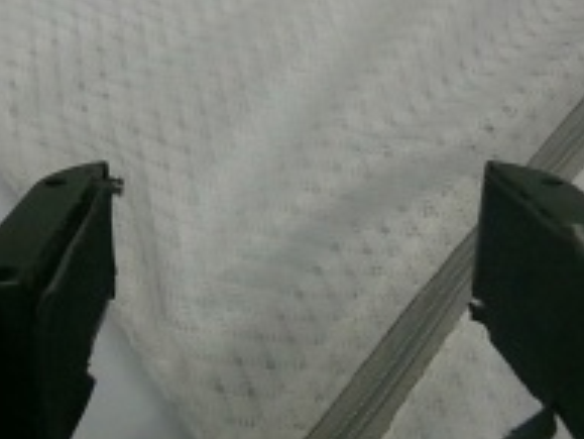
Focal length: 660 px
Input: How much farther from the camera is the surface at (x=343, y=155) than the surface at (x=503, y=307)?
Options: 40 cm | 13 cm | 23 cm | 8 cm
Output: 8 cm
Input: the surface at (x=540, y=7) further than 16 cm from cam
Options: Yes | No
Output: Yes
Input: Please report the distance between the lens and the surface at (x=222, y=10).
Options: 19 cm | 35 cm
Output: 19 cm
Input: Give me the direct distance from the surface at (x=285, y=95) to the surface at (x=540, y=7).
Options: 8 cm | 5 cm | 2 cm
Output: 8 cm
